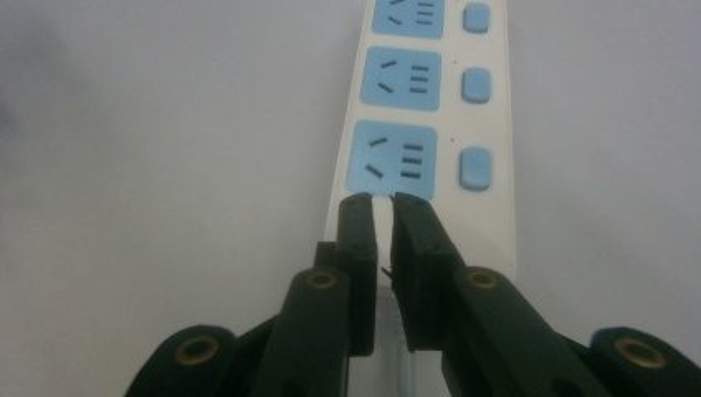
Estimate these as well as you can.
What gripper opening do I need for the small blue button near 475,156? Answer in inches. 0.5 in
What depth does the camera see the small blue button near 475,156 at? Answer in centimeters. 14.5 cm
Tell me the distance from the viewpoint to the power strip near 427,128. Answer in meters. 0.152 m
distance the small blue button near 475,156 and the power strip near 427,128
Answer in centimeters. 2.3 cm
